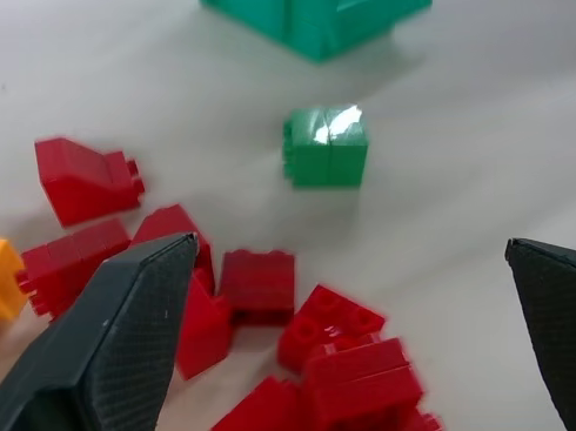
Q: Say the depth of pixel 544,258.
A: 8.5cm
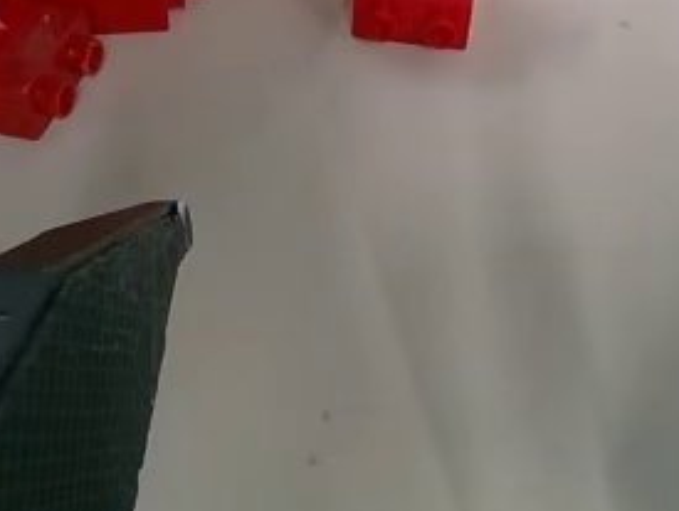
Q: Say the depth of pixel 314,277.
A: 20.9cm
